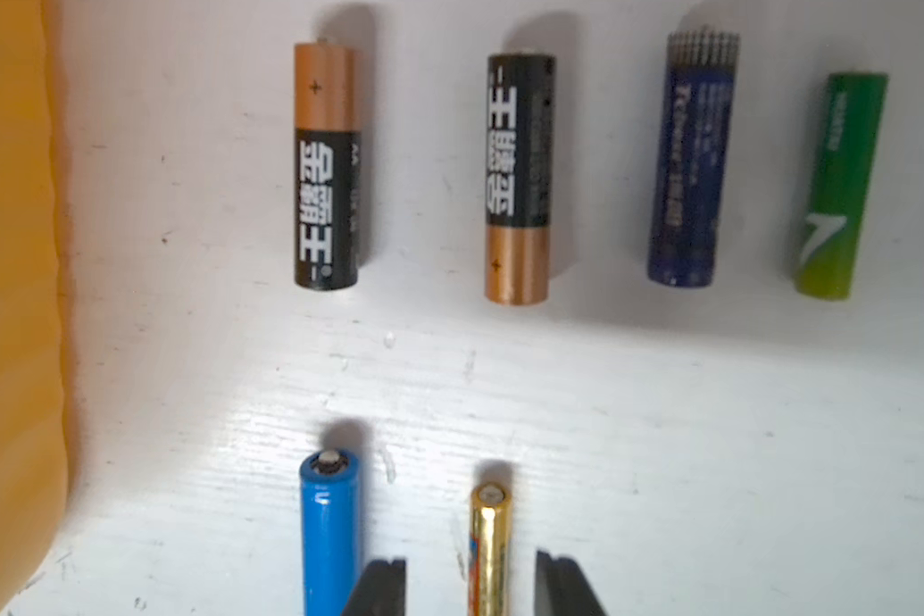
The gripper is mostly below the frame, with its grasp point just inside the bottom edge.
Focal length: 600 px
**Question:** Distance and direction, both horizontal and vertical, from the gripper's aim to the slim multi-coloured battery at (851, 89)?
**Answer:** Roughly 7.4 cm right and 6.2 cm up.

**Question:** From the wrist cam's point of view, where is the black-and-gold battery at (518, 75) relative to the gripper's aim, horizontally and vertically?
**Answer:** Roughly 1.0 cm right and 6.4 cm up.

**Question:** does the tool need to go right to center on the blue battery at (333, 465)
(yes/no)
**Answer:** no

